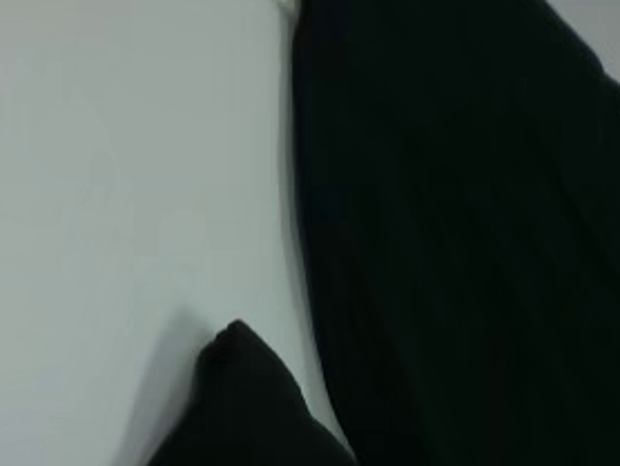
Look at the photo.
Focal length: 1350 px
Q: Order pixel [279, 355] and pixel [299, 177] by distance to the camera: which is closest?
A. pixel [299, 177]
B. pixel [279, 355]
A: B.
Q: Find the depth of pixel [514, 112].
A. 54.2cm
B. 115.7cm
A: A.
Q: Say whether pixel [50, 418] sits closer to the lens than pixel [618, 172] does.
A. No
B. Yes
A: B.
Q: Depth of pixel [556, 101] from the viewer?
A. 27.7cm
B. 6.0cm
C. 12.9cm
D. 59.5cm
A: D.
